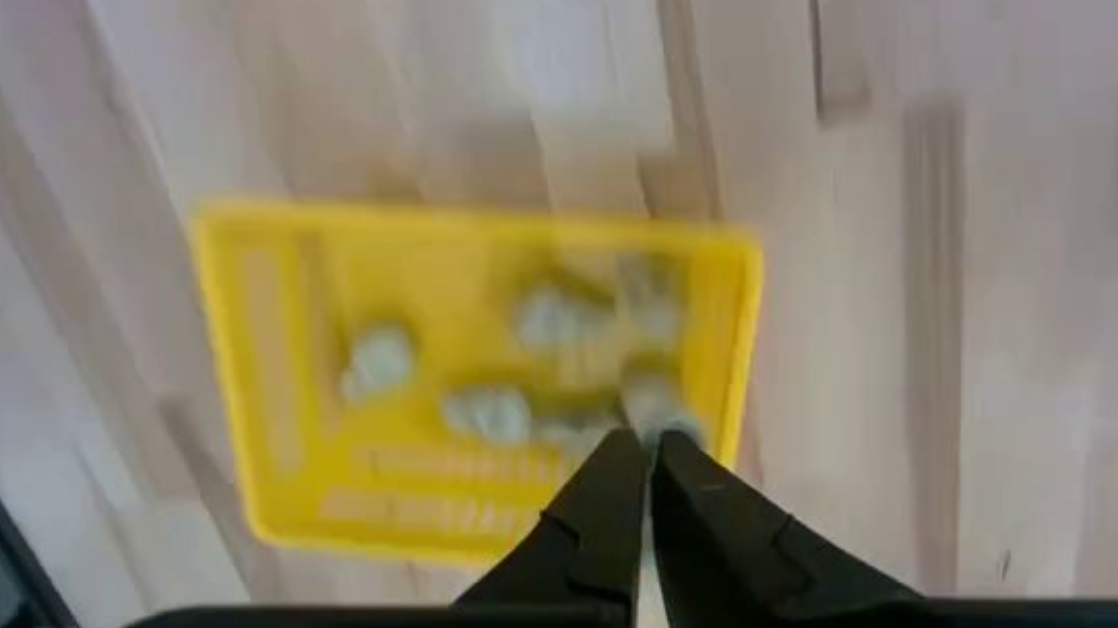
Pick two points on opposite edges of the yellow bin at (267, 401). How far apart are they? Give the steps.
Physical span: about 15.2 cm
Opposite edges: (218, 374), (744, 400)
Span in the image = sqrt((744 - 218)^2 + (400 - 374)^2) = 527 px
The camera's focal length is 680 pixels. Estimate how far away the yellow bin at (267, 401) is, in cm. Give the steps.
Distance = focal length * physical span / span in the image = 680 * 15.2 / 527 = 19.6 cm
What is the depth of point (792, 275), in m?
0.23
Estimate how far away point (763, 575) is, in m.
0.06
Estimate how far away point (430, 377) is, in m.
0.25
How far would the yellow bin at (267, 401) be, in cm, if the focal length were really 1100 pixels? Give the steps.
Distance = focal length * physical span / span in the image = 1100 * 15.2 / 527 = 31.7 cm
